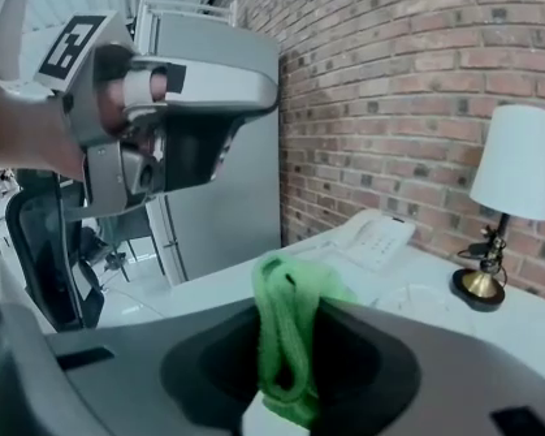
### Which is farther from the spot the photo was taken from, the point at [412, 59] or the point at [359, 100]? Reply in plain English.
That would be the point at [359, 100].

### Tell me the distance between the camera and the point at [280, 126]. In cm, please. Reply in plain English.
Close to 92.5 centimeters.

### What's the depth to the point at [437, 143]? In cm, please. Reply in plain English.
About 37.0 centimeters.

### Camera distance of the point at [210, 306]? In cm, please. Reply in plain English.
About 37.9 centimeters.

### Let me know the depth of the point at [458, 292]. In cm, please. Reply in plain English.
The point at [458, 292] sits about 29.1 centimeters away.

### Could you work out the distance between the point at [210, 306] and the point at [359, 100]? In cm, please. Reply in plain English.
Around 70.1 centimeters, point to point.

